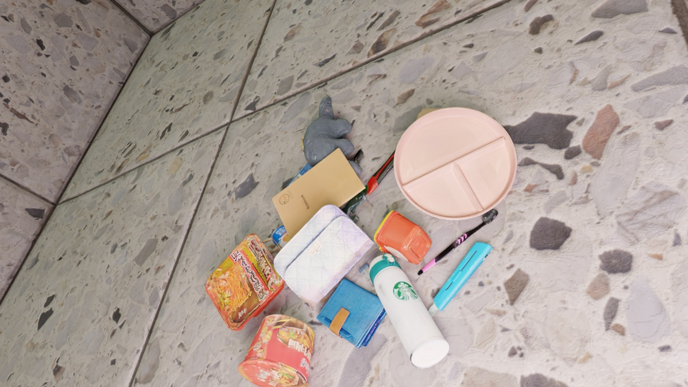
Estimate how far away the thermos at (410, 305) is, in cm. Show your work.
Edges: (373, 259), (436, 364)
Physical size across the view ~ 21.6 cm
Size in the image = sqrt((436 - 373)**2 + (364 - 259)**2) = 122 px
Focal length ~ 490 px
Distance = focal length * physical size / size in the image = 490 * 21.6 / 122 = 86.8 cm
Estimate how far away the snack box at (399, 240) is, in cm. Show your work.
Edges: (379, 224), (426, 254)
Physical size across the view ~ 10.6 cm
Size in the image = sqrt((426 - 379)**2 + (254 - 224)**2) = 56 px
Distance = focal length * physical size / size in the image = 490 * 10.6 / 56 = 92.8 cm
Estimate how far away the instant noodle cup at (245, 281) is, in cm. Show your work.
Edges: (273, 256), (218, 311)
Physical size across the view ~ 18.2 cm
Size in the image = sqrt((273 - 218)**2 + (311 - 256)**2) = 78 px
Distance = focal length * physical size / size in the image = 490 * 18.2 / 78 = 114.3 cm
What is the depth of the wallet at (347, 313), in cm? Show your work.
Edges: (328, 298), (377, 328)
Physical size across the view ~ 11.2 cm
Size in the image = sqrt((377 - 328)**2 + (328 - 298)**2) = 57 px
Distance = focal length * physical size / size in the image = 490 * 11.2 / 57 = 96.3 cm
